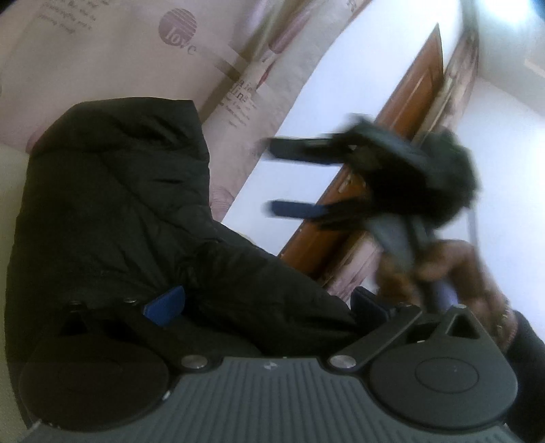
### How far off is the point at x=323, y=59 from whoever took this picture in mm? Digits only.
599

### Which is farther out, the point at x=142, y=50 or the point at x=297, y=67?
point at x=297, y=67

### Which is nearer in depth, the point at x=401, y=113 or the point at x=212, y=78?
point at x=212, y=78

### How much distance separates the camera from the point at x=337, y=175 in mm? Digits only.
997

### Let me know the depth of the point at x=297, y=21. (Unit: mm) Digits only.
400

